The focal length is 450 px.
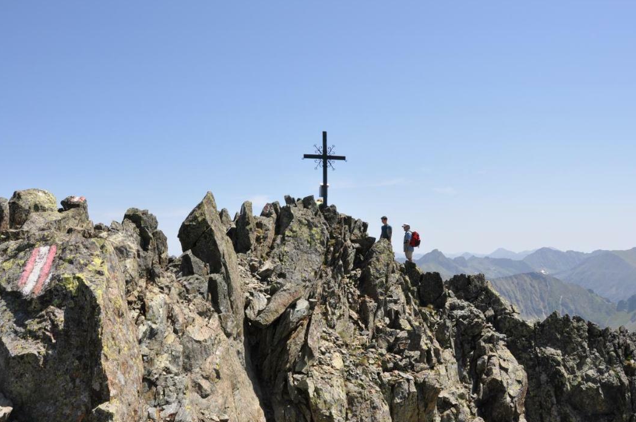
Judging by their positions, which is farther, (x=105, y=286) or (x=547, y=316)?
(x=547, y=316)

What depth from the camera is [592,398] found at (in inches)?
1458

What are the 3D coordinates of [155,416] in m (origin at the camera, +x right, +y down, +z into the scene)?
(-5.60, 7.09, 15.27)

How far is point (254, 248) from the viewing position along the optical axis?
2821 cm

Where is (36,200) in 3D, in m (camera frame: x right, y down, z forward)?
(-14.21, -0.49, 22.51)

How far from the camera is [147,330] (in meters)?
17.7

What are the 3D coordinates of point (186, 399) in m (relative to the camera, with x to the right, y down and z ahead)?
(-4.96, 7.16, 16.76)

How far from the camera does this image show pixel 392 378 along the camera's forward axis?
84.2 feet

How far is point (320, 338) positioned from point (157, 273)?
32.7ft

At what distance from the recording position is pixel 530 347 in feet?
129

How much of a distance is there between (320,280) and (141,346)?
524 inches

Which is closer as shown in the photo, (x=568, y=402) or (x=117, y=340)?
(x=117, y=340)

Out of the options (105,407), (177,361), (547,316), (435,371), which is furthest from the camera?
(547,316)

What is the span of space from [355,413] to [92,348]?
14854 millimetres

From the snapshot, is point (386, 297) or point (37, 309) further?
point (386, 297)

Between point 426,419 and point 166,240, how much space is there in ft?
60.2

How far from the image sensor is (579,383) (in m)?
37.4

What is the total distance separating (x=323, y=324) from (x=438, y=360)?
30.3 ft

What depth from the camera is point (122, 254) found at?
19.1 metres

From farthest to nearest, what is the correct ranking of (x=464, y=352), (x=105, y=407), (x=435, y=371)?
(x=464, y=352), (x=435, y=371), (x=105, y=407)

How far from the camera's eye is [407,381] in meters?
25.8

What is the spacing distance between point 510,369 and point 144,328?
29.1m

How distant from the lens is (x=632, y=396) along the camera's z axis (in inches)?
1456
